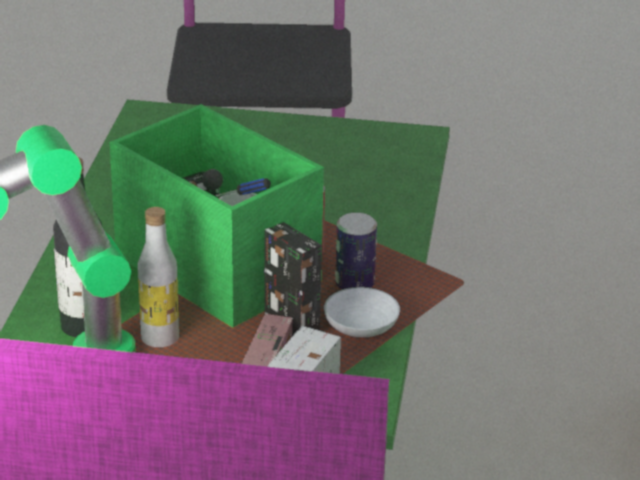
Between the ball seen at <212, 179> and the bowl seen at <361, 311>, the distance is 33 cm.
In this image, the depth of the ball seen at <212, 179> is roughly 283 cm.
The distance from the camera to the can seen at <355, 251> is 278 cm.
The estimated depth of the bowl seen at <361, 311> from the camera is 277 cm.
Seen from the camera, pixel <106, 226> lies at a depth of 300 cm.
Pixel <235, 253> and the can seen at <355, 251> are 22 cm apart.
